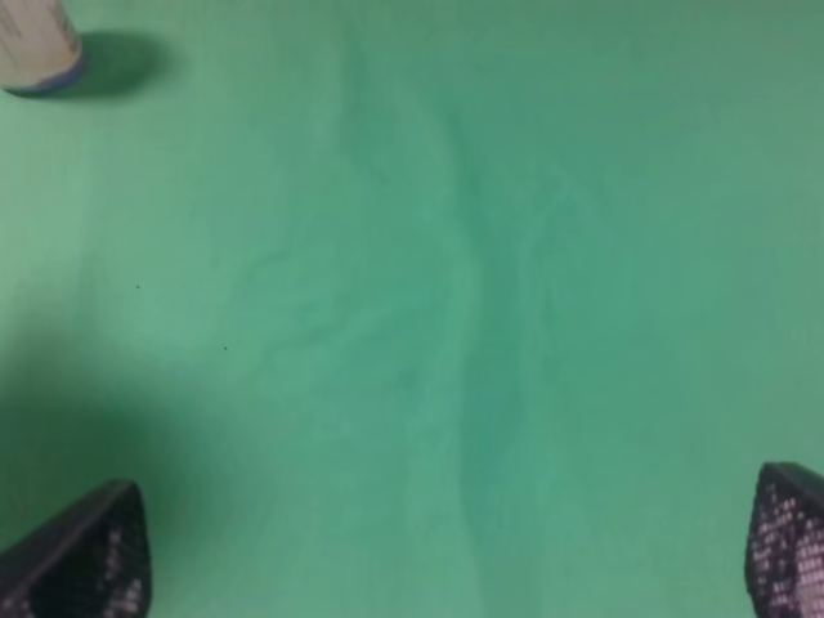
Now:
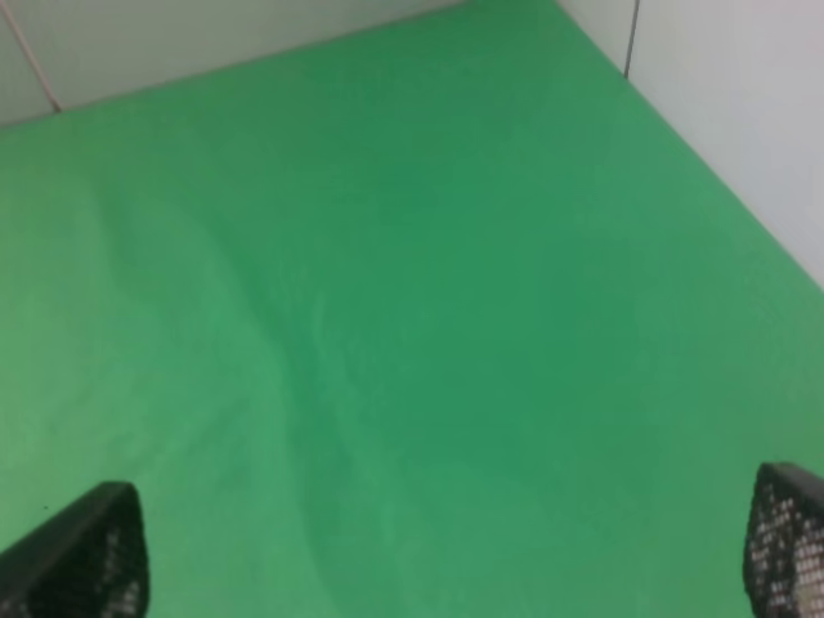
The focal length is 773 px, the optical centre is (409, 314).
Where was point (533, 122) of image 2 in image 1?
out of view
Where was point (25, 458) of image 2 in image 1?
[224, 290]
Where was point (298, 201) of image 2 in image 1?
[545, 105]
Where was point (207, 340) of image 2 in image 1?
[417, 227]
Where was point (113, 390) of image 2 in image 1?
[318, 250]
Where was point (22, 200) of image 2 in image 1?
[275, 30]
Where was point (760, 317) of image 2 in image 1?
out of view
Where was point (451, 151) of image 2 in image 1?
[732, 92]
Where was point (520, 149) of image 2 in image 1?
[815, 112]
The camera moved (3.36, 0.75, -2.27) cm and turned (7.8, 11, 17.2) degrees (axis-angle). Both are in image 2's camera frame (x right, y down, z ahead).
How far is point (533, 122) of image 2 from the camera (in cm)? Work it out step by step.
Same point in image 1: out of view, so can't triangulate
Depth: about 55.3 cm
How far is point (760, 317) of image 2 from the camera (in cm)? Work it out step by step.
Same point in image 1: out of view, so can't triangulate
Depth: about 42.2 cm
